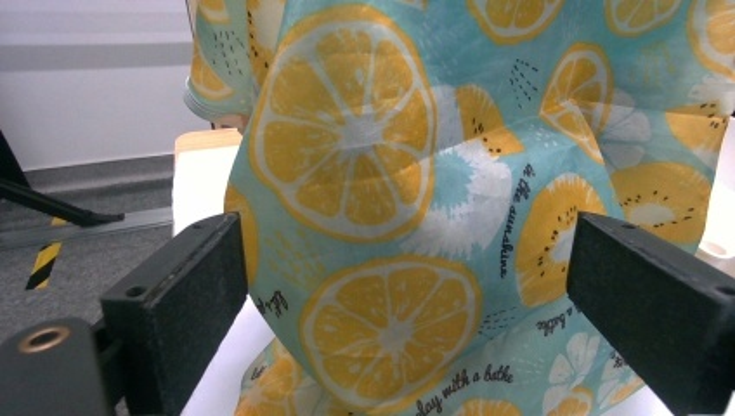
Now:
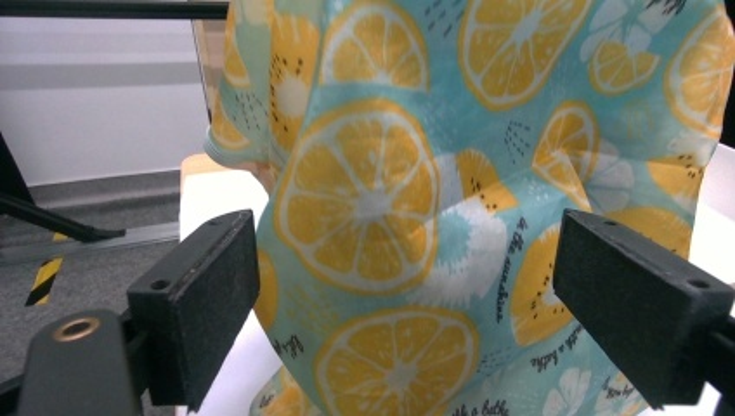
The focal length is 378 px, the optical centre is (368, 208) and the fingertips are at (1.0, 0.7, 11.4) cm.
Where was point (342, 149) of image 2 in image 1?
[325, 65]
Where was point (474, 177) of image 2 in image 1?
[475, 117]
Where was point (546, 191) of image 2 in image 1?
[555, 139]
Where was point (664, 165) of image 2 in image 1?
[684, 115]
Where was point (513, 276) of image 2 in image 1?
[519, 227]
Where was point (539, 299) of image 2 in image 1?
[547, 254]
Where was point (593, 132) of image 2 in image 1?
[607, 81]
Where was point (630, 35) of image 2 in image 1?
out of view
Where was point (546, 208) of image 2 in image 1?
[555, 156]
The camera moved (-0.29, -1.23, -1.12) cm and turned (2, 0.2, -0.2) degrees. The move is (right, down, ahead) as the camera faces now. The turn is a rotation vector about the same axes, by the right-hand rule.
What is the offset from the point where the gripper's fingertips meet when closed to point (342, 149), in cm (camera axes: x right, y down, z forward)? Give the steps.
In image 1: (325, 65)
Lens distortion: small
With the camera's turn undone = (325, 65) rotated by (-2, -0.2, 0.2) degrees = (325, 80)
Disparity in y = 80 - 149 = -69 px
Pixels from centre = 80 - 208 = -128 px
Depth = (focal length × move down - pixels from centre × move ahead) / disparity = (378 × (-1.23) - (-128) × (-1.12)) / (-69) = (-464.94 - 143.36) / (-69) = -608.3 / (-69) = 8.8 cm
Right of the camera = (x - centre x) × depth / focal length = (342 - 368) × 8.8 / 378 = -0.6 cm
Down from the camera = (y - centre y) × depth / focal length = (149 - 208) × 8.8 / 378 = -1.4 cm
From the fingertips = (right, down, depth) - fingertips = (-0.6, -1.4, 8.8) - (1.0, 0.7, 11.4) = (-1.6, -2.1, -2.6) cm
Between the fingers? no
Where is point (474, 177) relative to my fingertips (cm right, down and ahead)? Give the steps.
In image 1: (475, 117)
Lens distortion: small
With the camera's turn undone = (475, 117) rotated by (-2, -0.2, 0.2) degrees = (473, 131)
Disparity in y = 131 - 177 = -46 px
Pixels from centre = 131 - 208 = -77 px
Depth = (focal length × move down - pixels from centre × move ahead) / disparity = (378 × (-1.23) - (-77) × (-1.12)) / (-46) = (-464.94 - 86.24) / (-46) = -551.18 / (-46) = 12.0 cm
Right of the camera = (x - centre x) × depth / focal length = (474 - 368) × 12.0 / 378 = 3.4 cm
Down from the camera = (y - centre y) × depth / focal length = (177 - 208) × 12.0 / 378 = -1.0 cm
From the fingertips = (right, down, depth) - fingertips = (3.4, -1.0, 12.0) - (1.0, 0.7, 11.4) = (2.4, -1.7, 0.6) cm
Between the fingers? maybe
